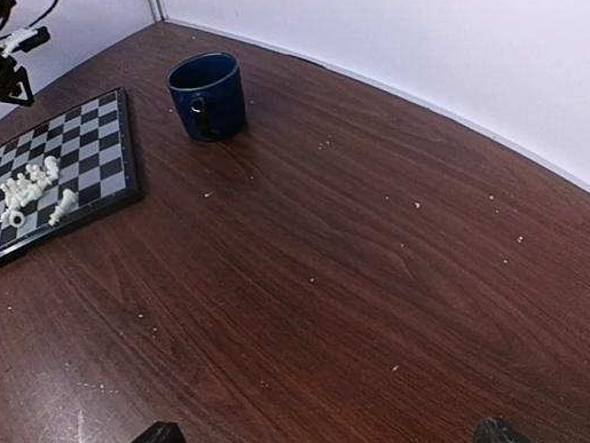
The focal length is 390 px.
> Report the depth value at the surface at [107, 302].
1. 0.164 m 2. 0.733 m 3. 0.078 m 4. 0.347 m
4
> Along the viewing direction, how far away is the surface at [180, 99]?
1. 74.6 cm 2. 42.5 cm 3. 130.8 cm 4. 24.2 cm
2
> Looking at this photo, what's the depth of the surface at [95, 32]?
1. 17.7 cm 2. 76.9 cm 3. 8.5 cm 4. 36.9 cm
2
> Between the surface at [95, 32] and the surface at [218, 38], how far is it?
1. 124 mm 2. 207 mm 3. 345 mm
3
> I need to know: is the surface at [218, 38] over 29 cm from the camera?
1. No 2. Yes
2
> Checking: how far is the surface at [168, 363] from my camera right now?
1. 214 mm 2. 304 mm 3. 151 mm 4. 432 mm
2
